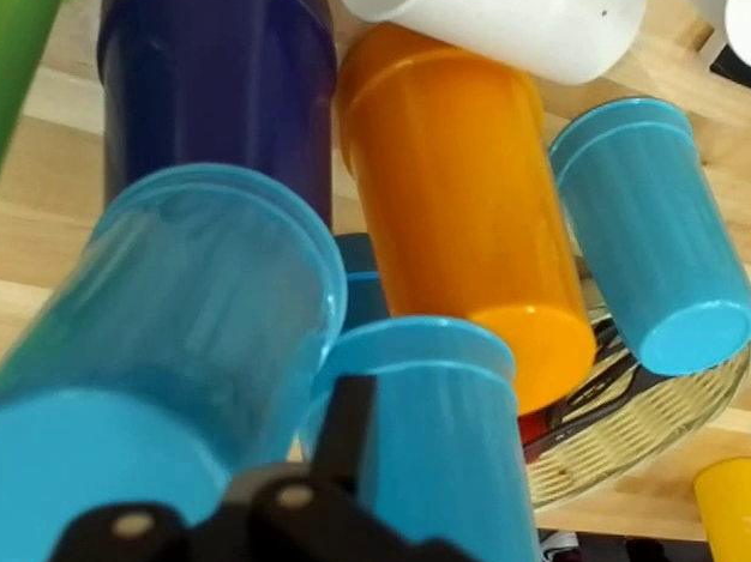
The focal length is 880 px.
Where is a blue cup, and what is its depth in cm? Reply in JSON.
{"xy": [636, 197], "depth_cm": 38.7}
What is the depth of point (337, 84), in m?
0.359
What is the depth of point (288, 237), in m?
0.230
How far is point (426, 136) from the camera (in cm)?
32.0
